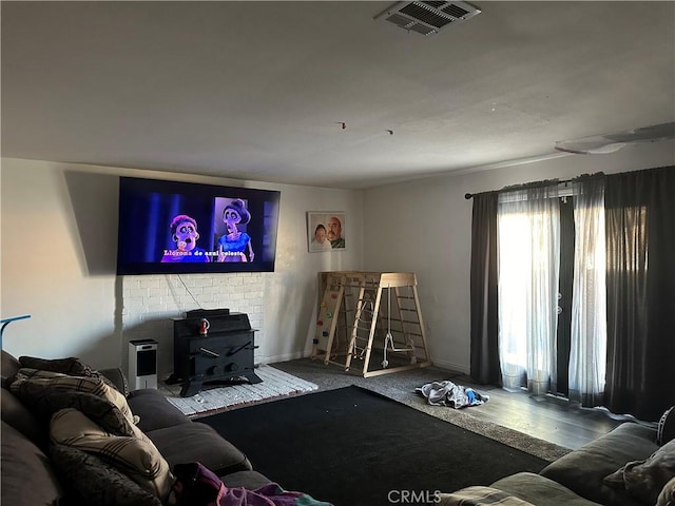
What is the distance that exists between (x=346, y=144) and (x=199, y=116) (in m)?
1.29

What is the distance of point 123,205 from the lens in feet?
15.6

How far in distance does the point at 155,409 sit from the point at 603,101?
3248mm

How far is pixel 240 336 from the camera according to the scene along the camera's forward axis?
506 centimetres

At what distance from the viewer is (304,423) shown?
3.87 m

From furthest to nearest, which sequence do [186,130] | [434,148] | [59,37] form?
[434,148] → [186,130] → [59,37]

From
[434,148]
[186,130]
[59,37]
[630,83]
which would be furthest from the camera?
[434,148]

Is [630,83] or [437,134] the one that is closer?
[630,83]

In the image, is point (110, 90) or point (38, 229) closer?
point (110, 90)

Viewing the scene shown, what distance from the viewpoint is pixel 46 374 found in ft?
7.10

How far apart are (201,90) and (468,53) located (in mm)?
1419

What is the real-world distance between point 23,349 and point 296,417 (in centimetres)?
271

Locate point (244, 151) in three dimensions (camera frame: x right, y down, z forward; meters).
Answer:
(-0.82, -0.90, 4.18)

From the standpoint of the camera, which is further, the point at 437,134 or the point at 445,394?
the point at 445,394

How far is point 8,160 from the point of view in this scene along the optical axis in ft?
14.5

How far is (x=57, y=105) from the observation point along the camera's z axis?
288cm

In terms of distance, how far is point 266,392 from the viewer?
15.4ft

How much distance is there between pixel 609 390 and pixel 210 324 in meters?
3.83

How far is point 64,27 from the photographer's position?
1.89 meters

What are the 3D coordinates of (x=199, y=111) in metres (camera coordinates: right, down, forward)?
(-0.87, -0.89, 2.99)

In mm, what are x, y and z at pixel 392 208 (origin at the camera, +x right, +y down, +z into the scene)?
(746, -604, 6379)

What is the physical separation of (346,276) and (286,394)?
5.94ft

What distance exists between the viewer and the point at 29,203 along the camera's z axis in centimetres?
450
